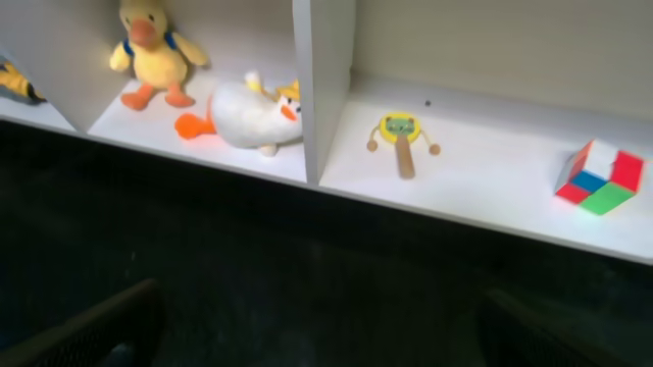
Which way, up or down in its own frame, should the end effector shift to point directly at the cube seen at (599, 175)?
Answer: Down.
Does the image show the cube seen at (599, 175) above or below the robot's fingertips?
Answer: Above.
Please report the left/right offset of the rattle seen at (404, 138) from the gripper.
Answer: 3.6 inches right.
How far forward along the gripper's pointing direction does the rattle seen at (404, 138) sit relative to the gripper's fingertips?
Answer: 12.5 inches.
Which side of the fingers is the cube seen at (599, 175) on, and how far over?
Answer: 10.5 inches right.
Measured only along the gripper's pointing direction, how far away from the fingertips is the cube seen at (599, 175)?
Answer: 8.9 inches.
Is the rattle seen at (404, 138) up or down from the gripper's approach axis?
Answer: Down.
